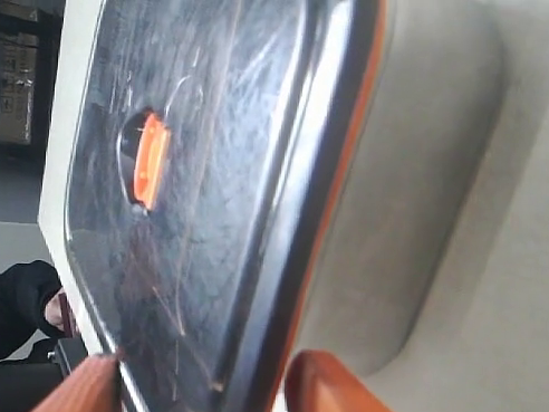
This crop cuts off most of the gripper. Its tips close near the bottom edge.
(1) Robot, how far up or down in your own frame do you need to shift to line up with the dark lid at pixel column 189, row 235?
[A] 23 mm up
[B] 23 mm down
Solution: A
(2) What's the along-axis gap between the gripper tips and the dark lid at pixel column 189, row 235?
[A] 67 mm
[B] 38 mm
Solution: B
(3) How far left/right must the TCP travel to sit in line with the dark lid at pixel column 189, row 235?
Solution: 6 mm to the left.
